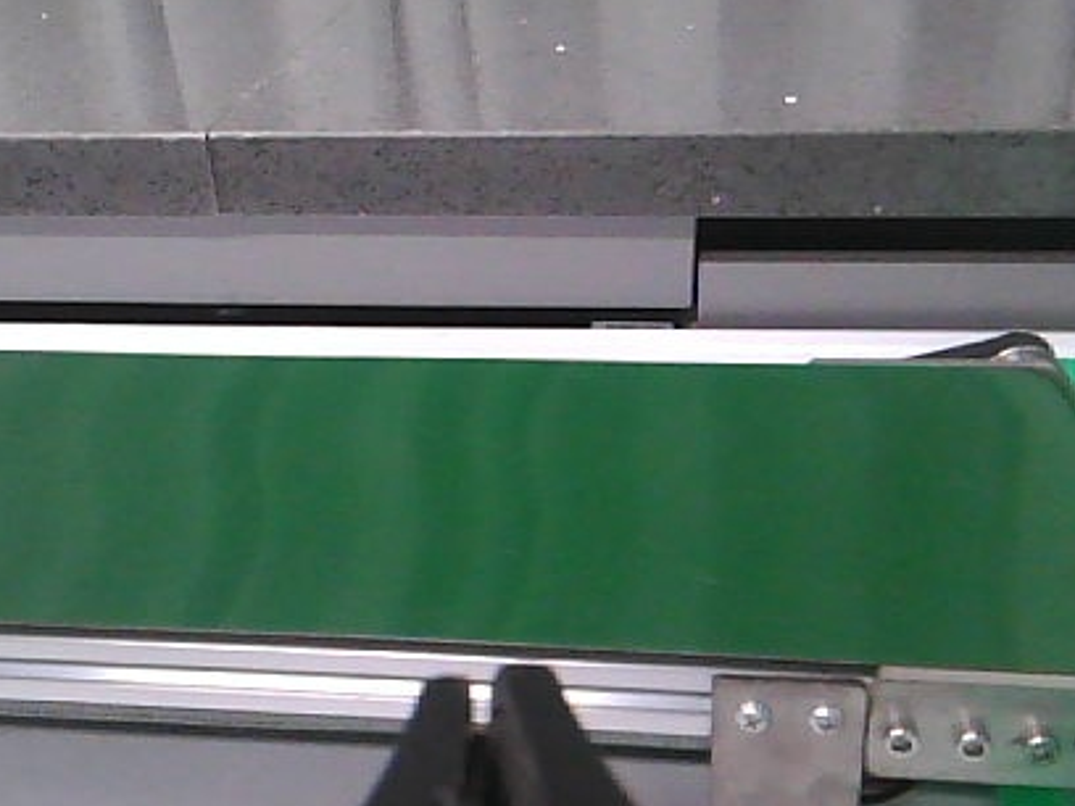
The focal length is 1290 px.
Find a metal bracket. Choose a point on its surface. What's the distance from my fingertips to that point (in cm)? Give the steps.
Where the fingertips would meet: at (509, 773), depth ≈ 11.7 cm
Metal bracket: at (786, 730), depth ≈ 29.4 cm
Forward = object depth - fingertip depth = 29.4 - 11.7 = 17.7 cm
Right of the fingertips ≈ 6.7 cm
Down from the fingertips ≈ 3.9 cm
Straight-line distance = sqrt(forward^2 + right^2 + down^2) = sqrt(17.7^2 + 6.7^2 + 3.9^2) = 19.3 cm
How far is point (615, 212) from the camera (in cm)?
58.4
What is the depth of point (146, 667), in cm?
31.5
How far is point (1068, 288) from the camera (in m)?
0.588
